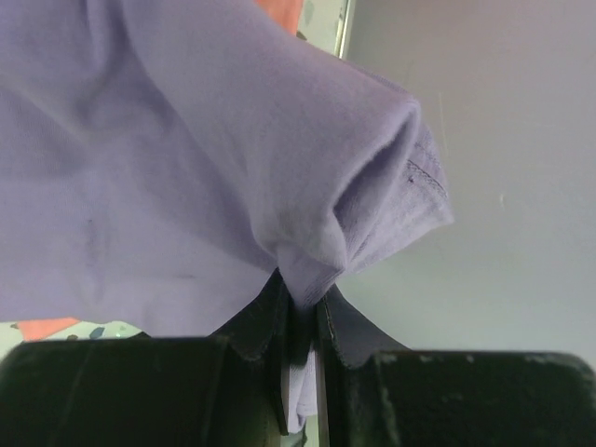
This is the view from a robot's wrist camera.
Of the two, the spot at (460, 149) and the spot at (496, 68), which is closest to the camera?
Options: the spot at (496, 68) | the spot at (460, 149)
the spot at (496, 68)
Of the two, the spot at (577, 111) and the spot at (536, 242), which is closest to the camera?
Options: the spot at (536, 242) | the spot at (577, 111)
the spot at (577, 111)
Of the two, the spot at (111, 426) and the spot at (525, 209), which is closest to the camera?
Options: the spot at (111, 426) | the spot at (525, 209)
the spot at (111, 426)
